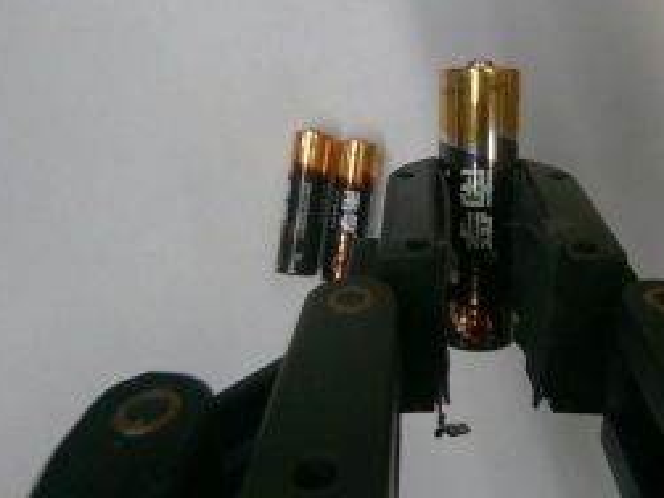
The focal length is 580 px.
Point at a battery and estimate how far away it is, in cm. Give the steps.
Position in the image: (310, 170)
Endpoints: (295, 275), (316, 130)
Size in pixels = sqrt((316 - 295)^2 + (275 - 130)^2) = 147 px
Real size ≈ 5.0 cm
Distance = focal length * real size / size in pixels = 580 * 5.0 / 147 = 19.7 cm
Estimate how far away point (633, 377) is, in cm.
6.9
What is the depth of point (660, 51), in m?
0.220
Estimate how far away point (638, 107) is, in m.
0.218
